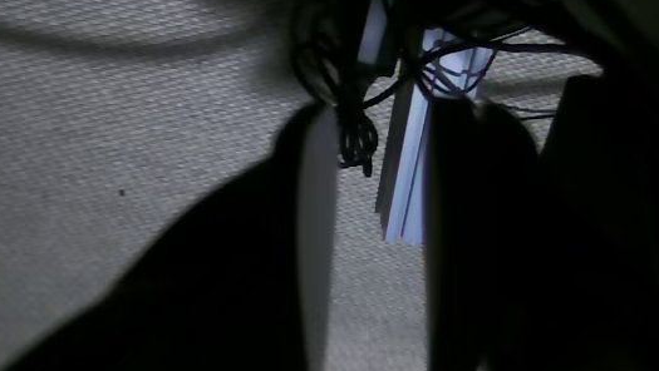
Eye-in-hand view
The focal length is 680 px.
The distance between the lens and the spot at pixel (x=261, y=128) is 74 centimetres.
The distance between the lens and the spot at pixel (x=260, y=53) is 70 centimetres.
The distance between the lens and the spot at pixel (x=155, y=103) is 73 centimetres.
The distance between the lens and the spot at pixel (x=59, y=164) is 78 centimetres.
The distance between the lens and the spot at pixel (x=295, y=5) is 67 centimetres.
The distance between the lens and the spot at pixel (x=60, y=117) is 75 centimetres.
